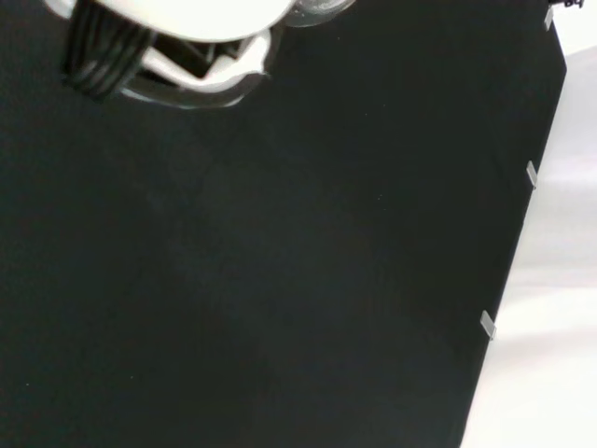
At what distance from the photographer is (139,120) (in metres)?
0.351

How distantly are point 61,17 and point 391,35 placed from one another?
1.140ft

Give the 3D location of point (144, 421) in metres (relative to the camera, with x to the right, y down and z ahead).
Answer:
(-0.097, 0.122, 0.355)

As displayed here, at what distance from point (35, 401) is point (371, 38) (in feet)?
1.369

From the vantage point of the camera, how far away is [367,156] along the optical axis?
0.540m

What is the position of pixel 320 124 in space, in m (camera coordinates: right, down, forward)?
(0.016, -0.086, 0.486)

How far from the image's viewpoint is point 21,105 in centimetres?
29.7

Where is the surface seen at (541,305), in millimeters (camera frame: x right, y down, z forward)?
(315, 106, 754)

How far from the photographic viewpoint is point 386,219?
567 millimetres

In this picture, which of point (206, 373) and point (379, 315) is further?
point (379, 315)

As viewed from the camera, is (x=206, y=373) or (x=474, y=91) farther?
(x=474, y=91)

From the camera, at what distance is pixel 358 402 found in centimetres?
53.1

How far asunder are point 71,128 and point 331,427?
0.332m

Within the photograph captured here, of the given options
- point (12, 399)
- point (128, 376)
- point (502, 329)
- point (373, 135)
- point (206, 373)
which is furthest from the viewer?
point (502, 329)

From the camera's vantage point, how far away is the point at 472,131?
2.353ft

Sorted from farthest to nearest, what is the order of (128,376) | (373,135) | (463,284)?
(463,284) → (373,135) → (128,376)

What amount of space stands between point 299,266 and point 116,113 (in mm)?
195

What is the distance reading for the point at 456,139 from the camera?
2.242 feet

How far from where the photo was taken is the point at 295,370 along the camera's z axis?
463 mm

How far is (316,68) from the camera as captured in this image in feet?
1.578

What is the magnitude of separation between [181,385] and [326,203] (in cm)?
19.7

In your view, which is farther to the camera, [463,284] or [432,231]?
[463,284]

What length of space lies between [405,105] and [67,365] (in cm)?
41.5
